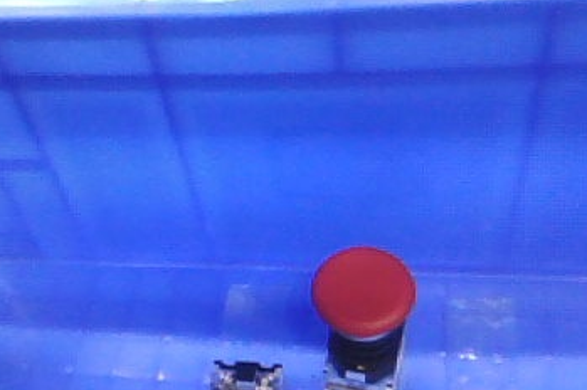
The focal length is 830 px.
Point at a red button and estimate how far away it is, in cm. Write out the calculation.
Pixel: (362, 286)
Opposite edges: (312, 293), (414, 293)
Size in pixels = 414 - 312 = 102 px
Physical size ≈ 3.7 cm
Depth = focal length · physical size / size in pixels = 830 · 3.7 / 102 = 30.1 cm
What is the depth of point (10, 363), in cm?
40.1
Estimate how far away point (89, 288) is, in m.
0.419
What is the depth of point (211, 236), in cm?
39.3
